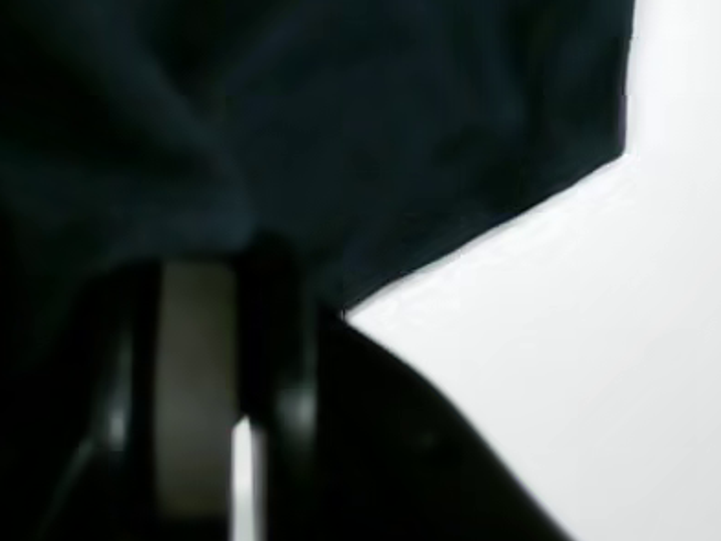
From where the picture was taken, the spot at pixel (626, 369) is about 29 cm away.
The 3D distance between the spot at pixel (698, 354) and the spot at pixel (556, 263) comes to 8 cm.
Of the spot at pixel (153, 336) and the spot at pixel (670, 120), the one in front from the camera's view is the spot at pixel (153, 336).
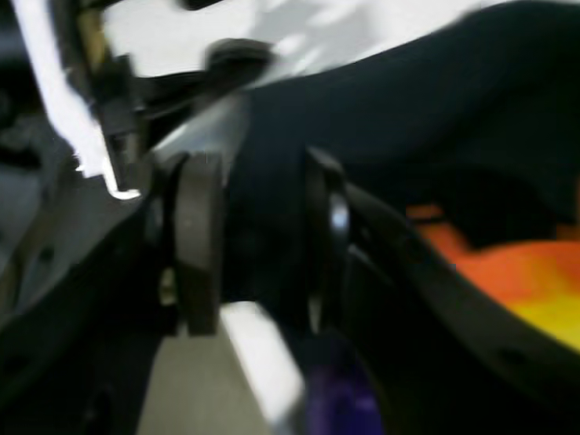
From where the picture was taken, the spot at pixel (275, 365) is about 25 cm away.
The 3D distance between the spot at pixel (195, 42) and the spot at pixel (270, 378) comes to 30 cm.
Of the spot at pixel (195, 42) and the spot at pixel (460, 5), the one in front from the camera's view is the spot at pixel (460, 5).
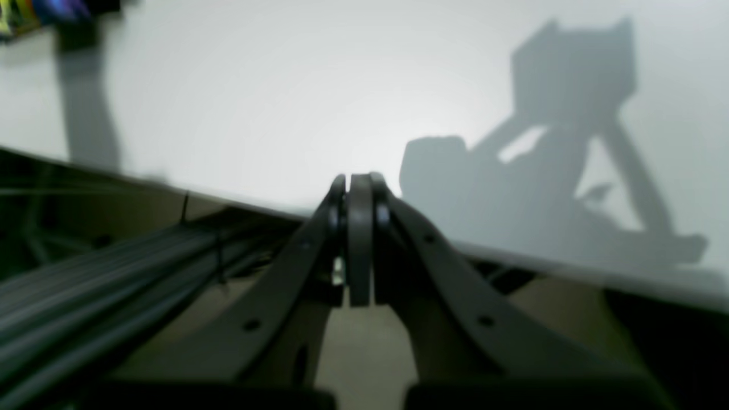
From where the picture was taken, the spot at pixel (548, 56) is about 15 cm away.
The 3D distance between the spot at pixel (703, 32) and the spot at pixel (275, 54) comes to 20 cm.
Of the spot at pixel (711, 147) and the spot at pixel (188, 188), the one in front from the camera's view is the spot at pixel (711, 147).
